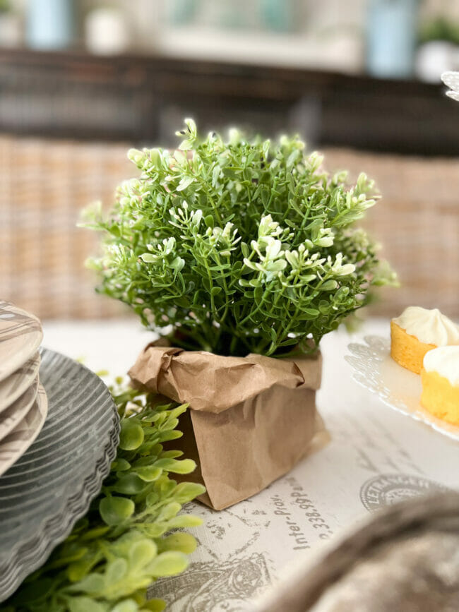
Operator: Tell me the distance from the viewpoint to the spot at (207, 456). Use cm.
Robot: 50.4
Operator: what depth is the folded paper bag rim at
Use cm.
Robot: 49.7
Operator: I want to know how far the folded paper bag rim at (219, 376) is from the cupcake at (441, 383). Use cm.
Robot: 12.4
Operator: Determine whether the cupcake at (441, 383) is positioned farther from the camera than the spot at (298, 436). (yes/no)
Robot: No.
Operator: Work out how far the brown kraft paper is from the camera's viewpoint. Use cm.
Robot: 51.3
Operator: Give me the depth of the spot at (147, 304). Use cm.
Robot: 54.2
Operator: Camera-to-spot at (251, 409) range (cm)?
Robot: 51.8
